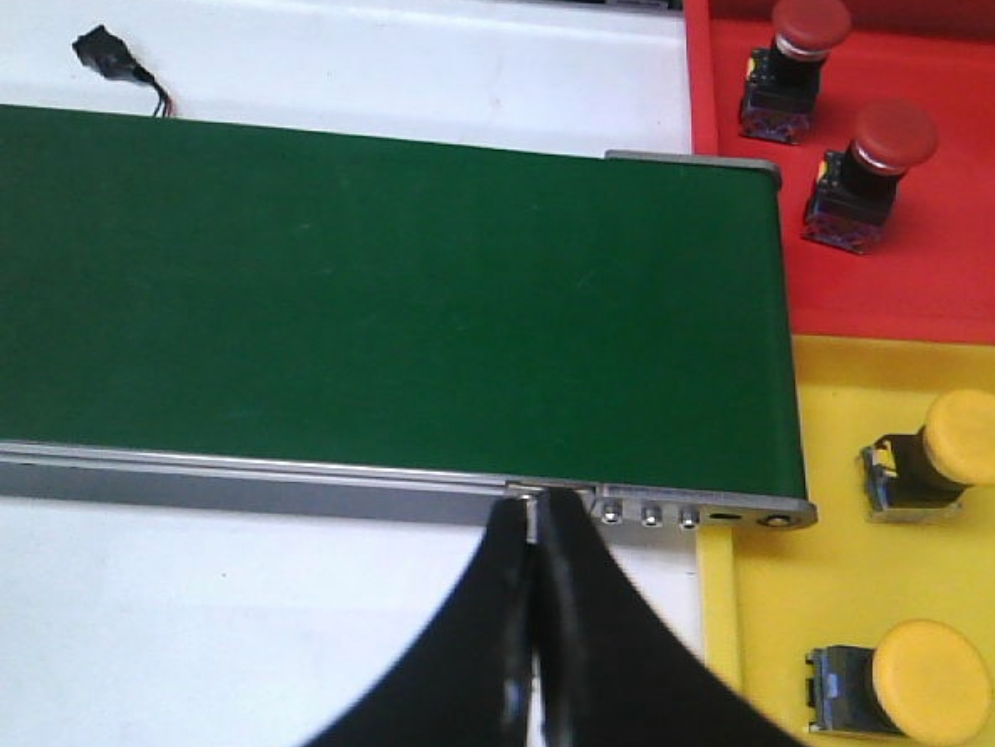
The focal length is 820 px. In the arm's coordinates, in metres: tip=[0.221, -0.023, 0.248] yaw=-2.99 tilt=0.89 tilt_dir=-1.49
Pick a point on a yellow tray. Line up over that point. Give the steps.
Yellow tray: at (755, 623)
Going straight down, the gripper lands at: (502, 723)
Gap right in the picture ~ 0.104 m
Gap up in the picture ~ 0.036 m
Picture right, in the arm's axes = (cos(yaw), sin(yaw)) = (cos(-2.99), sin(-2.99)) = (-0.989, -0.151)
Picture up, in the arm's axes = (-sin(yaw), cos(yaw)) = (0.151, -0.989)
Move = gap right * picture right + gap up * picture up = 0.104 * (-0.989, -0.151) + 0.036 * (0.151, -0.989) = (-0.097, -0.051) m
New position = tip + move = (0.221, -0.023) + (-0.097, -0.051) = (0.124, -0.074) m
Distance to move = sqrt((-0.097)**2 + (-0.051)**2) = 0.110 m
Lined up before the move (within 0.02 m)? 0.110 >= 0.02, so no
